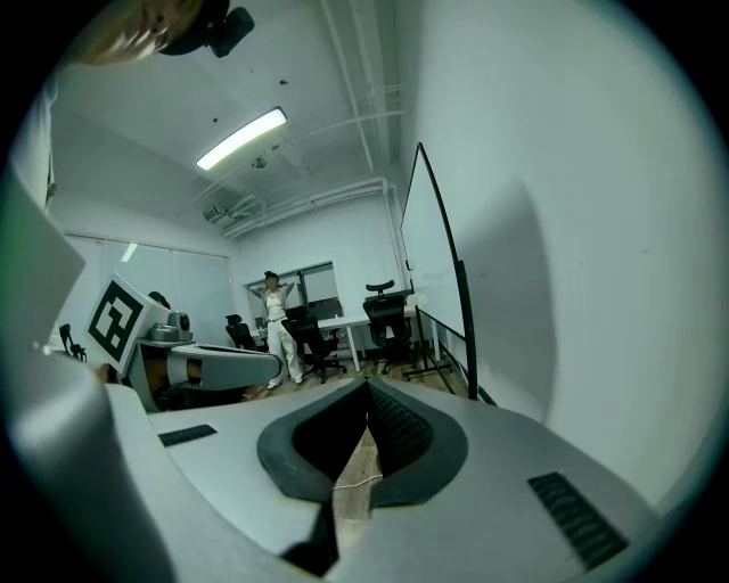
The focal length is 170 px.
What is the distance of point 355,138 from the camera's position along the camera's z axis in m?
2.310

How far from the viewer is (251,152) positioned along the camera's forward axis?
1.618 meters

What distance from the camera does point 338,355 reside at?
301.5cm

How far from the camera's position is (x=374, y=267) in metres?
2.903

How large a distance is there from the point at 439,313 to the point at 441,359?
4.841 ft

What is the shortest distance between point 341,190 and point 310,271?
5.196 ft

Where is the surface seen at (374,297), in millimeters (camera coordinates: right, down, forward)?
(118, 100, 2608)

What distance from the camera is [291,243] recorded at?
10.340 feet

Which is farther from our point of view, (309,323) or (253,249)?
(253,249)

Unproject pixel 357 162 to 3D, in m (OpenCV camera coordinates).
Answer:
(-0.178, -2.452, 2.819)

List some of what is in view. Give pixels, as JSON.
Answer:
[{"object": "whiteboard", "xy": [424, 259]}]

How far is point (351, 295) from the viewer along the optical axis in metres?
2.966

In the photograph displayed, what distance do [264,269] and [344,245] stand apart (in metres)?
1.773

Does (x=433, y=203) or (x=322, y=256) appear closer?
(x=433, y=203)

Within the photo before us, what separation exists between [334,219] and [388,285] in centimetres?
183.1

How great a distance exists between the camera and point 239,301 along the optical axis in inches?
126.27

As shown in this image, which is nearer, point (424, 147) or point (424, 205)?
point (424, 205)

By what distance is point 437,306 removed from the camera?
0.990 metres
